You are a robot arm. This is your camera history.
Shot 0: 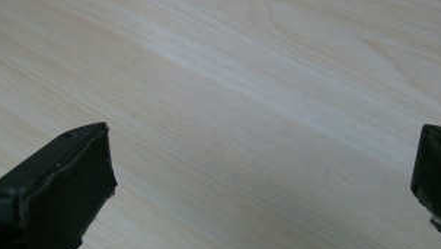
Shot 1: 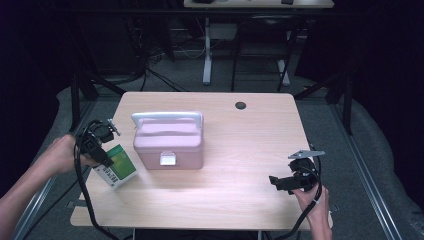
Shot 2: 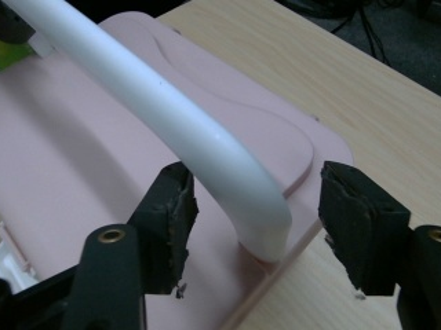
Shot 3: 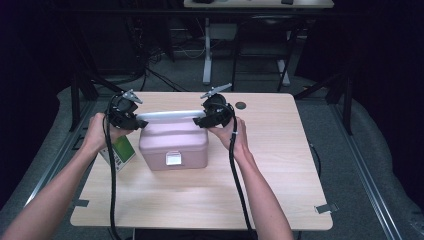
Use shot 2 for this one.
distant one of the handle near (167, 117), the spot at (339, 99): spot at (339, 99)
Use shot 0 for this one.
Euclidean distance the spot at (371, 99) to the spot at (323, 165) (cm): 4.9
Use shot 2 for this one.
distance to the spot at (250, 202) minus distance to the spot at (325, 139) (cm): -9.3
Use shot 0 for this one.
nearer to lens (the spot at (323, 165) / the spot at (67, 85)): spot at (323, 165)
